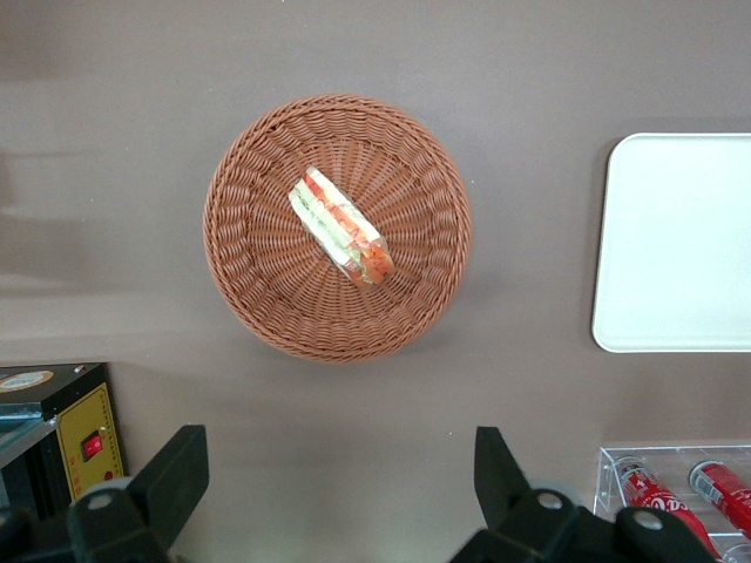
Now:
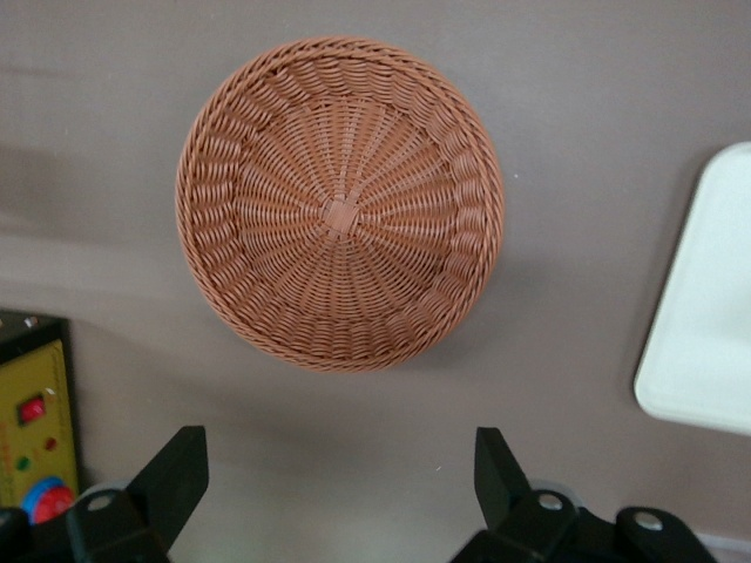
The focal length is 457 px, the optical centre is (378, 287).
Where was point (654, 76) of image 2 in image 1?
[560, 93]
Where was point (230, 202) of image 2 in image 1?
[245, 237]
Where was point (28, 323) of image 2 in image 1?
[76, 370]
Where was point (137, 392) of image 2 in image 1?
[178, 417]
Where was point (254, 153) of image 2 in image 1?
[260, 194]
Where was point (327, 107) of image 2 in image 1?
[316, 149]
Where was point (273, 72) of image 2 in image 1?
[273, 128]
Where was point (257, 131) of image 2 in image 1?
[261, 176]
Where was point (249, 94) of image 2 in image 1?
[254, 148]
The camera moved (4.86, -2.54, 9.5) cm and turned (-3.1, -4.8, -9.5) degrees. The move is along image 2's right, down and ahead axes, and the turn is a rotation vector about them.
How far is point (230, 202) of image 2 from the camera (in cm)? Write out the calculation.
Same point in image 1: (245, 237)
Lens distortion: small
With the camera's turn undone = (245, 237) rotated by (3.1, 4.8, 9.5) degrees = (296, 195)
Disparity in x = 296 - 230 = 66 px
Pixels from centre = 296 - 378 = -82 px
Depth = (focal length * move right - pixels from centre * move ahead) / disparity = (457 * 4.86 - (-82) * 9.5) / 66 = (2221.02 - (-779)) / 66 = 3000.02 / 66 = 45.5 cm
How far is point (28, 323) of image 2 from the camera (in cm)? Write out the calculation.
Same point in image 1: (76, 370)
Lens distortion: small
With the camera's turn undone = (76, 370) rotated by (3.1, 4.8, 9.5) degrees = (123, 296)
Disparity in x = 123 - 28 = 95 px
Pixels from centre = 123 - 378 = -255 px
Depth = (focal length * move right - pixels from centre * move ahead) / disparity = (457 * 4.86 - (-255) * 9.5) / 95 = (2221.02 - (-2422.5)) / 95 = 4643.52 / 95 = 48.9 cm
